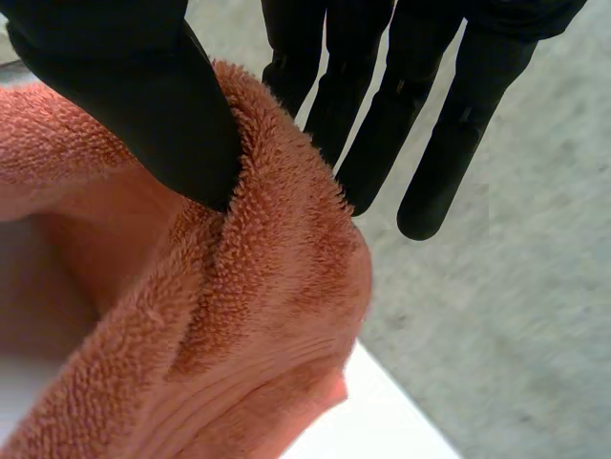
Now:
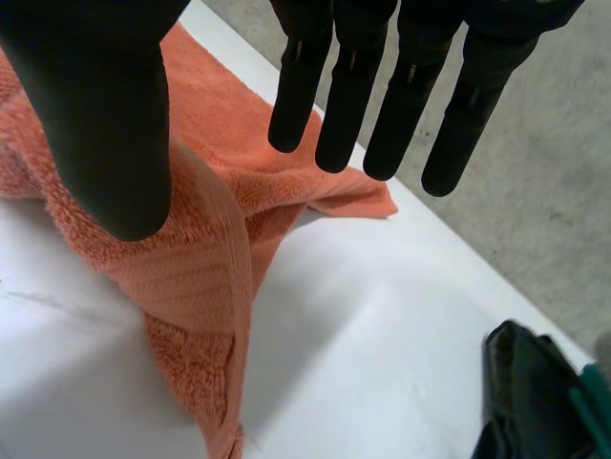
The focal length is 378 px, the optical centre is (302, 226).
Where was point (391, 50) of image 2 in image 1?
[370, 238]
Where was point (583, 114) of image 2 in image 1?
[544, 325]
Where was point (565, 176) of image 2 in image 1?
[533, 381]
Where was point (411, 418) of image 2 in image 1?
out of view
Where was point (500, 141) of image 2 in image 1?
[470, 337]
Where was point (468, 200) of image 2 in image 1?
[441, 389]
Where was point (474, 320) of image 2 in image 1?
out of view
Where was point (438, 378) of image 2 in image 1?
out of view
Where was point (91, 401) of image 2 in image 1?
out of view
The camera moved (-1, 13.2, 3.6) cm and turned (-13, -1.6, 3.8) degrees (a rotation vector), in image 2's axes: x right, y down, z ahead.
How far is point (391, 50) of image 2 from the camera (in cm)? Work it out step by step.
Match in image 1: (370, 238)
Lens distortion: small
Without the rotation = (370, 238) rotated by (13, 1.6, -3.8) degrees = (380, 146)
Parallax in y = 146 - 50 = 96 px
Pixels from centre = 146 - 226 = -80 px
Depth = (focal length * move down - pixels from centre * move ahead) / parallax = (378 * 13.2 - (-80) * 3.6) / 96 = (4989.6 - (-288)) / 96 = 5277.6 / 96 = 55.0 cm
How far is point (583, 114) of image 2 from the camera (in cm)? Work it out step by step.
Match in image 1: (544, 325)
Lens distortion: small
Without the rotation = (544, 325) rotated by (13, 1.6, -3.8) degrees = (555, 222)
Parallax in y = 222 - 114 = 108 px
Pixels from centre = 222 - 226 = -4 px
Depth = (focal length * move down - pixels from centre * move ahead) / parallax = (378 * 13.2 - (-4) * 3.6) / 108 = (4989.6 - (-14.4)) / 108 = 5004 / 108 = 46.3 cm
